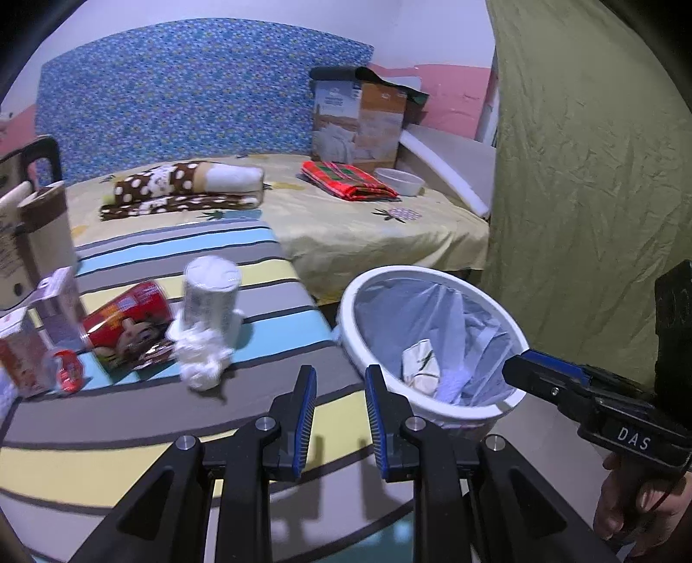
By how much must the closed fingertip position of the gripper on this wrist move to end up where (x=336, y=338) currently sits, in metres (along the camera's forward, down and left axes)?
(0.123, -0.001, 0.006)

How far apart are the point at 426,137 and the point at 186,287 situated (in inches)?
52.93

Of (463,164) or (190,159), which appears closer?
(463,164)

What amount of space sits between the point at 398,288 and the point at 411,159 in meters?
1.130

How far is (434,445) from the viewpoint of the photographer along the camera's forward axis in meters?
0.066

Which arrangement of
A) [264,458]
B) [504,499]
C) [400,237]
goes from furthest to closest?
[400,237] → [264,458] → [504,499]

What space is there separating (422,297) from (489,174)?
2.783 ft

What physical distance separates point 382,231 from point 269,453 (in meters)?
0.671

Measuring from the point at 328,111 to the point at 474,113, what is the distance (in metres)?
0.707

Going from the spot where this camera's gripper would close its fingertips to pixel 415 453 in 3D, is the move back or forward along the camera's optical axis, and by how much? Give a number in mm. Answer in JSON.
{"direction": "back", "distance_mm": 63}

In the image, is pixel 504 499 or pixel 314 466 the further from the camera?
pixel 314 466

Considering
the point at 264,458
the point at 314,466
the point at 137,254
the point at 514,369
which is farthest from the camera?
the point at 137,254

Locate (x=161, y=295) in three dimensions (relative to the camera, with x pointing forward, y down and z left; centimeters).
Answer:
(18.7, -0.7, 15.4)

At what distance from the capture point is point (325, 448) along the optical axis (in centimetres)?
16.2

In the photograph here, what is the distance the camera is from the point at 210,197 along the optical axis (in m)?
0.624

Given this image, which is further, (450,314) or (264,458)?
(450,314)

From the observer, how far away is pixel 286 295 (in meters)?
0.283

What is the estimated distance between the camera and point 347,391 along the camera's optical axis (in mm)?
203

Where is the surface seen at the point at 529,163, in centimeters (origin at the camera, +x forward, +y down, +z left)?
(70.6, -51.9, -69.2)

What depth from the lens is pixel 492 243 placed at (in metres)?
0.911

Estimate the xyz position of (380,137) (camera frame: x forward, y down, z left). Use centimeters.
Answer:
(110.3, -80.3, -18.2)

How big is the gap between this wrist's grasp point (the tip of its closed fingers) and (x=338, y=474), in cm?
7.7

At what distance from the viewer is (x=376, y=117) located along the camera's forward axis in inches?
39.43

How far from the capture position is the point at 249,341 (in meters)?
0.224

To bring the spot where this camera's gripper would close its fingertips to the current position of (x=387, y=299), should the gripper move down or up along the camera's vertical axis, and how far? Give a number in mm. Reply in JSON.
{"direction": "up", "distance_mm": 41}

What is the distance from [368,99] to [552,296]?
43.79 inches

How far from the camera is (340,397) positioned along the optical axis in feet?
0.648
